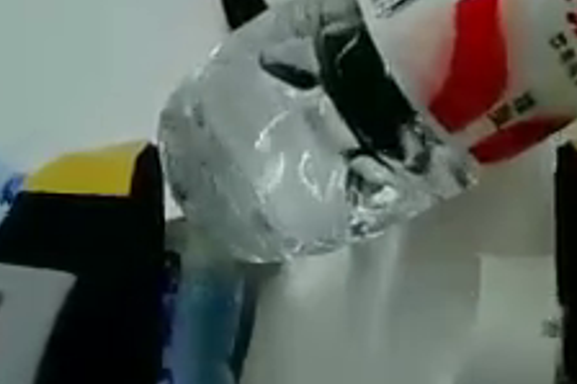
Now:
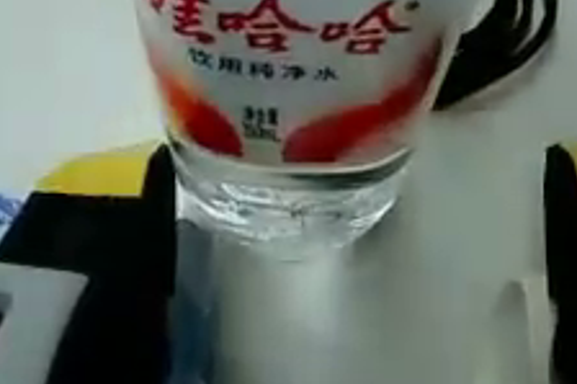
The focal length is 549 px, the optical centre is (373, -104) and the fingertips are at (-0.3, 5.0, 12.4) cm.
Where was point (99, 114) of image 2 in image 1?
[130, 102]
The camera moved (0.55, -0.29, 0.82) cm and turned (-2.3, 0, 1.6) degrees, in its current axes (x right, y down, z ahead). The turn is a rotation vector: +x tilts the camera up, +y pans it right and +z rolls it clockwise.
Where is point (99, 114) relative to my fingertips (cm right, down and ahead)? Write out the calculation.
In image 1: (130, 102)
Lens distortion: too large to triangulate
Estimated depth ≈ 14.4 cm
Right of the camera ≈ -8.5 cm
Down from the camera ≈ 6.7 cm
From the fingertips = (right, down, depth) − fingertips = (-8.5, 6.7, 14.4) − (-0.3, 5.0, 12.4) = (-8.2, 1.7, 2.0) cm
Between the fingers? no
